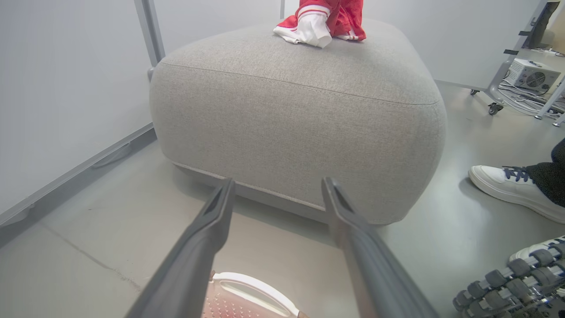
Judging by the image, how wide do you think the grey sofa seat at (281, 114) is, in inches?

approx. 11.9 inches

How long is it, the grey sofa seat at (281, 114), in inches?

approx. 19.5 inches

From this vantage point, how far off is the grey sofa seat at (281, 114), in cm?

approx. 31.4 centimeters

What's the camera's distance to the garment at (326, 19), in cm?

approx. 36.6 centimeters

